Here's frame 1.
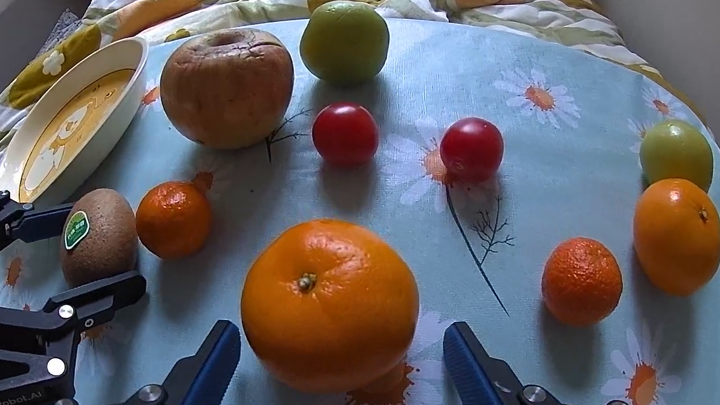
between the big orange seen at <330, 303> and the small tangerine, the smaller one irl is the small tangerine.
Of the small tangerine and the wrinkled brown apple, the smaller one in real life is the small tangerine.
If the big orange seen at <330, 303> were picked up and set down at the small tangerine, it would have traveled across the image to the left.
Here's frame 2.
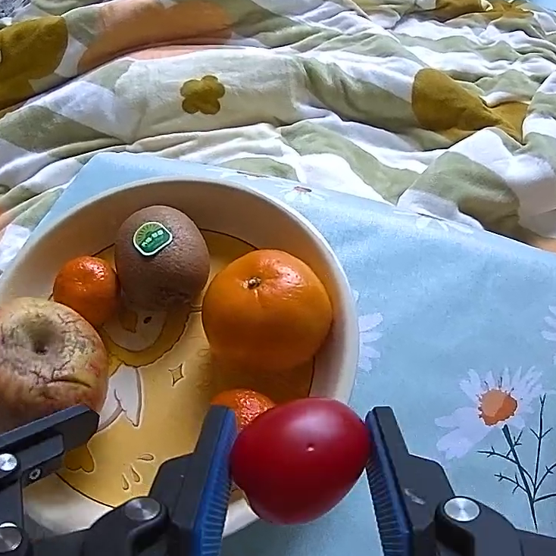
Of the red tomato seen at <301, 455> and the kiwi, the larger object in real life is the kiwi.
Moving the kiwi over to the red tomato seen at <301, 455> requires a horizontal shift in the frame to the right.
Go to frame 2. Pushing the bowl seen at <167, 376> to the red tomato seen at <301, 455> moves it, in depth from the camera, closer
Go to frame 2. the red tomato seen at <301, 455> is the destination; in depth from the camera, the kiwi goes closer
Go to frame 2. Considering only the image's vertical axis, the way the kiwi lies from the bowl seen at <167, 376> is up.
